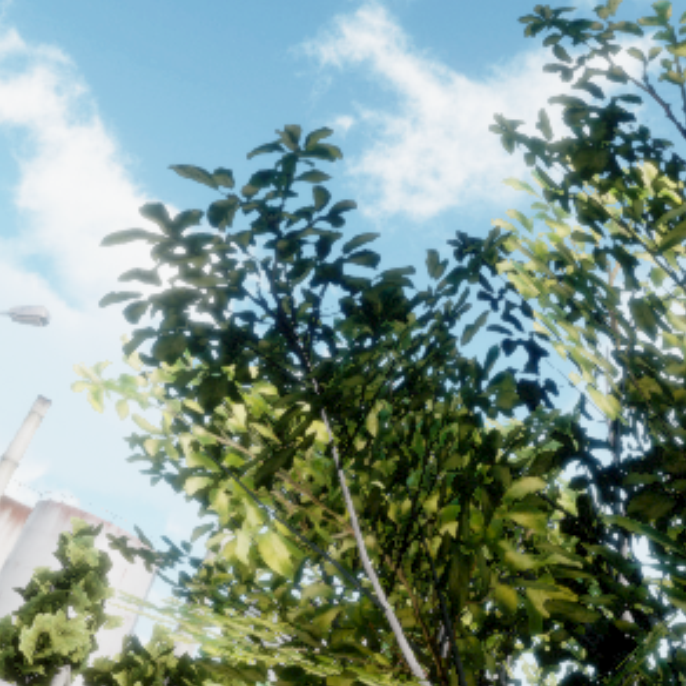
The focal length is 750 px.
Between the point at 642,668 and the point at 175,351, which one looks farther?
the point at 642,668

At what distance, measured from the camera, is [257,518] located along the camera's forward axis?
11.2ft

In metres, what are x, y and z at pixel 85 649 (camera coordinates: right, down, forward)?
(-12.58, 14.22, 37.84)

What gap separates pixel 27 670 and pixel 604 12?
41.6m

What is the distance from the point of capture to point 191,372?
3679 millimetres

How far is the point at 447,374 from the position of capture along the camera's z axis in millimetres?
3827

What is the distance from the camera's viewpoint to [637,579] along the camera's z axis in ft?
13.7

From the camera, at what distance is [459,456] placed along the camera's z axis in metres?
3.54

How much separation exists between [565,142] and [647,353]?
102cm

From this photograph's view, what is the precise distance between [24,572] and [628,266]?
234ft

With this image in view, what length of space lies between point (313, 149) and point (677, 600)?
2093 millimetres

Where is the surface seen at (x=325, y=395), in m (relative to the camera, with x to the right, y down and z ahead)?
(-0.09, 0.17, 2.99)

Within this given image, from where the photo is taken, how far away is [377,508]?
4228 millimetres

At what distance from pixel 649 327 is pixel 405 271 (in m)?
0.95

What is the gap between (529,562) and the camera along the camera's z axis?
4.23 metres

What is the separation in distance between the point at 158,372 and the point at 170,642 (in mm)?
40153

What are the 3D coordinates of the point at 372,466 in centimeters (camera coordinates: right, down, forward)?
(13, 67, 469)

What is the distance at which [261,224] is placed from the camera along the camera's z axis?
2.85 meters

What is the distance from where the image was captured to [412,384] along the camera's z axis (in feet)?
11.7
